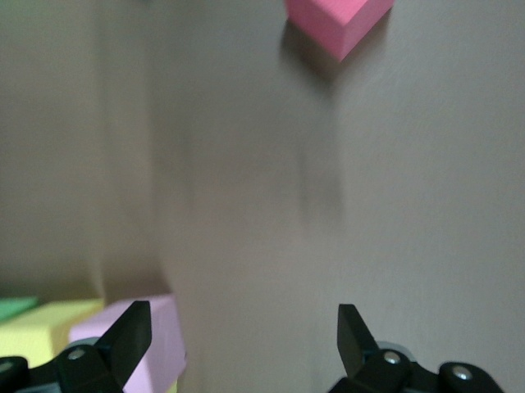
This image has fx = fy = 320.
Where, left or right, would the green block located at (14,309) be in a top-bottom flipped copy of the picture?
left
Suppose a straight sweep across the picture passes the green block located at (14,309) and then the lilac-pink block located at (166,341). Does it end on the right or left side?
right
